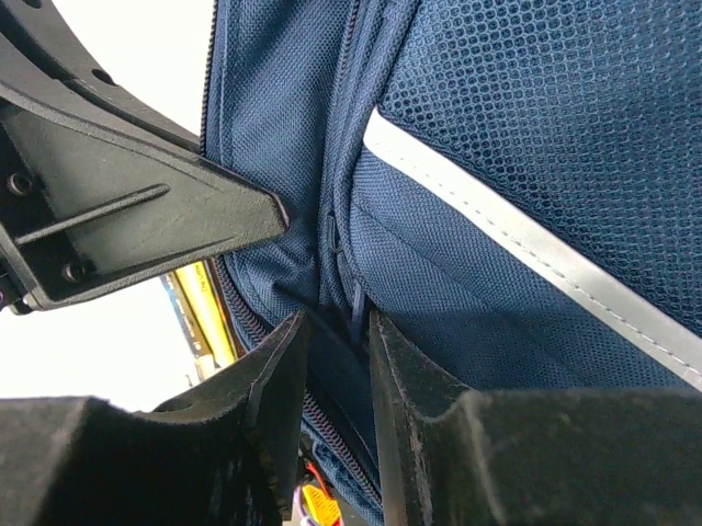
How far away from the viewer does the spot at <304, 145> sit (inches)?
about 5 in
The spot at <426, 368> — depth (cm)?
about 9 cm
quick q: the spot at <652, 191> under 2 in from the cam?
no
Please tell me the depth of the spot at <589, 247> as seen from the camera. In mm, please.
about 95 mm
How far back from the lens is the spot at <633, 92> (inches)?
about 3 in
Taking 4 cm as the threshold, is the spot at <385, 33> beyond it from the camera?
yes
